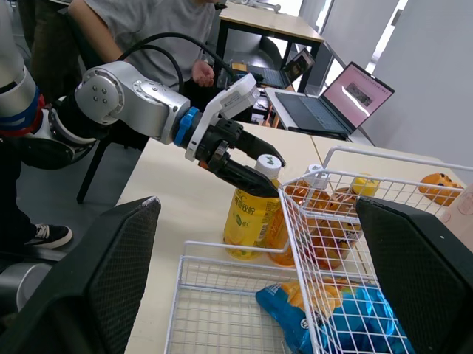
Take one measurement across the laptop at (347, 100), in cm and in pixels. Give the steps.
Actual size ≈ 35.5 cm
Opposite edges: (295, 122), (385, 85)
Apparent size = sqrt((385 - 295)^2 + (122 - 85)^2) = 97 px
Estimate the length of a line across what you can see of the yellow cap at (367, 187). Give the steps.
Actual size ≈ 3.0 cm
Opposite edges: (352, 184), (377, 189)
Apparent size = sqrt((377 - 352)^2 + (189 - 184)^2) = 25 px
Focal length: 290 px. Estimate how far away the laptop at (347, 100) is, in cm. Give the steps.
Distance = focal length * actual size / apparent size = 290 * 35.5 / 97 = 106.1 cm
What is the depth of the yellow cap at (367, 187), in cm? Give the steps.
Distance = focal length * actual size / apparent size = 290 * 3.0 / 25 = 34.8 cm
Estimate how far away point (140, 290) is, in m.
0.083
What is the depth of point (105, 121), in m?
0.337
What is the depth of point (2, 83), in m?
0.291
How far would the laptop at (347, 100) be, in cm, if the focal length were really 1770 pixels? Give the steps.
Distance = focal length * actual size / apparent size = 1770 * 35.5 / 97 = 647.8 cm
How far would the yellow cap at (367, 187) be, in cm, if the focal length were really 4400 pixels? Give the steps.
Distance = focal length * actual size / apparent size = 4400 * 3.0 / 25 = 528.0 cm
